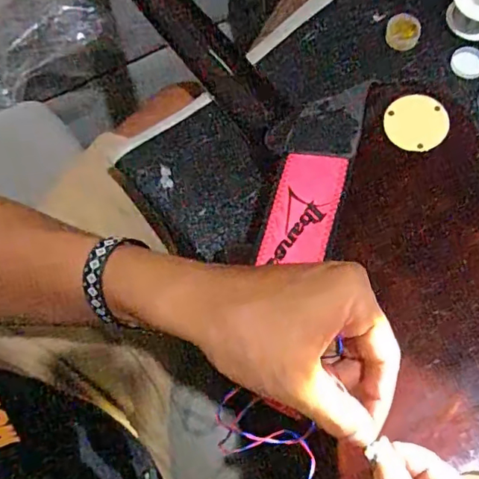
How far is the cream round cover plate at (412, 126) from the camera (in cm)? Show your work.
Edges: (383, 123), (450, 123)
Actual size ≈ 5.4 cm
Size in the image = 450 - 383 = 67 px
Focal length ≈ 500 px
Distance = focal length * actual size / size in the image = 500 * 5.4 / 67 = 40.3 cm
